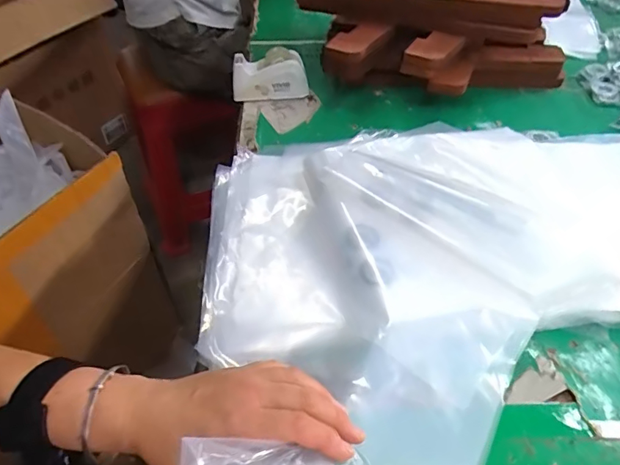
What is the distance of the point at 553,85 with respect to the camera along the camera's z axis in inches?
30.16

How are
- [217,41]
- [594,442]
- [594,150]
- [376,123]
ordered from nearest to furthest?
[594,442], [594,150], [376,123], [217,41]

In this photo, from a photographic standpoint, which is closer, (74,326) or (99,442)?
(99,442)

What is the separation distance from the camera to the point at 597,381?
0.42 metres

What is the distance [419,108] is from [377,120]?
74mm

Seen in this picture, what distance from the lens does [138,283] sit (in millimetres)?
743

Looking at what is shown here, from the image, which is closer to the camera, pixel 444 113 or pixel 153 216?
pixel 444 113

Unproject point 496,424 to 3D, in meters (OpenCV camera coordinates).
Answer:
(0.152, 0.156, 0.389)

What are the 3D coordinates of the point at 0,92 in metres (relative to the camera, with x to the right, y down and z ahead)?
(-0.452, -0.204, 0.680)

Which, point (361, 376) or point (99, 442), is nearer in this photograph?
point (99, 442)

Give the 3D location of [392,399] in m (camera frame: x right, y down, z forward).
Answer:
(0.069, 0.140, 0.399)

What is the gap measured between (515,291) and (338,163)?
0.769ft

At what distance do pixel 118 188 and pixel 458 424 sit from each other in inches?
19.43

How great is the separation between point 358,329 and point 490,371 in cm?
11.8

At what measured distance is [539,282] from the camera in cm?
44.8

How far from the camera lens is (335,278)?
18.65 inches

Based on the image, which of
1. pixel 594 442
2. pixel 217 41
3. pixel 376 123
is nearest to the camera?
pixel 594 442

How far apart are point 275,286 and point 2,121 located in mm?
517

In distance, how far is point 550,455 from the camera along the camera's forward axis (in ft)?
1.23

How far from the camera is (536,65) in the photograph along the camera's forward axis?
75.8 centimetres

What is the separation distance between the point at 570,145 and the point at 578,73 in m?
0.25

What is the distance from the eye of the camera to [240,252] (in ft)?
1.69

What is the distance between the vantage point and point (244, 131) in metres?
0.68
